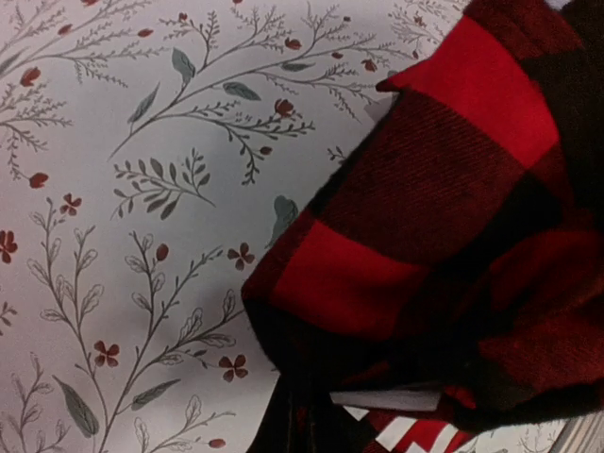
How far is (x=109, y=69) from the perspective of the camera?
15.3 centimetres

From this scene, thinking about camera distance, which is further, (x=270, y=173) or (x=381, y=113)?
(x=381, y=113)

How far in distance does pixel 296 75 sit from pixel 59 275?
0.175m

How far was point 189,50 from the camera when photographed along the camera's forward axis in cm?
17.0

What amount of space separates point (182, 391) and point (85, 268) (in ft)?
0.247

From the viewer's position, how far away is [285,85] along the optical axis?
18.2 centimetres

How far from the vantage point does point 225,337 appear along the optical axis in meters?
0.144

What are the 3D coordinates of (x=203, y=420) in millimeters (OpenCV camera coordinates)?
(-46, 96, 131)

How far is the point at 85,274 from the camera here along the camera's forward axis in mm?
130

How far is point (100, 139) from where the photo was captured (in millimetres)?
145

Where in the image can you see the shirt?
[444, 189]

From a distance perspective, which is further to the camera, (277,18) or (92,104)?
(277,18)

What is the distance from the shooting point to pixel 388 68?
0.687 feet

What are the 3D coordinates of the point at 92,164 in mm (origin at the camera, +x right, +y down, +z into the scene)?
(-107, -30, 142)

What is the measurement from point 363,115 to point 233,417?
0.613 feet

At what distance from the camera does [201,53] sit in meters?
0.171

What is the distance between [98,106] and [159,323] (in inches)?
4.80

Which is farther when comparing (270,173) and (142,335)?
(270,173)
